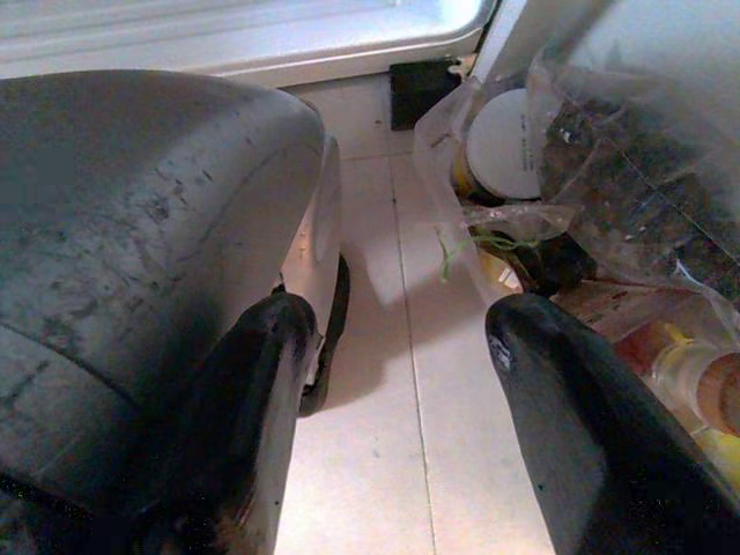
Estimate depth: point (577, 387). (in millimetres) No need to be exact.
68 mm

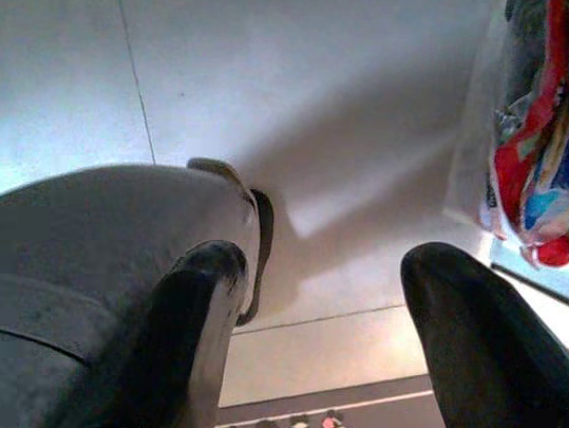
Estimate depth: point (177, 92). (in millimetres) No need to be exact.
580 mm

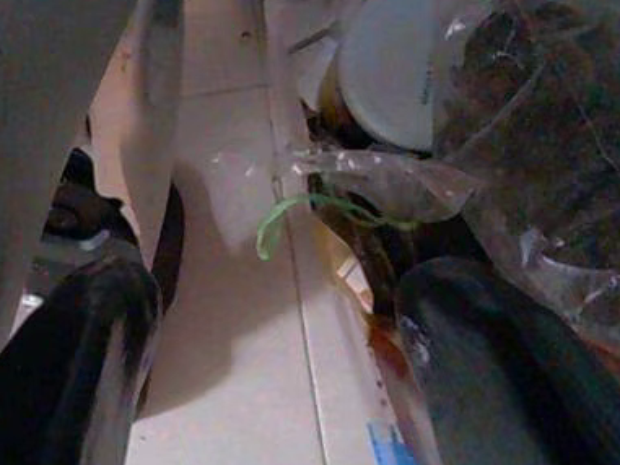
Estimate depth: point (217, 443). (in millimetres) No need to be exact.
547 mm

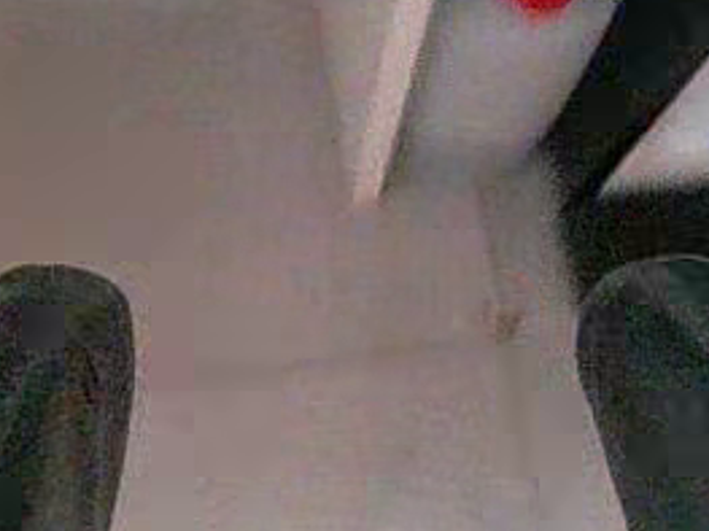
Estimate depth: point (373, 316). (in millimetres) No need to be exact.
709 mm

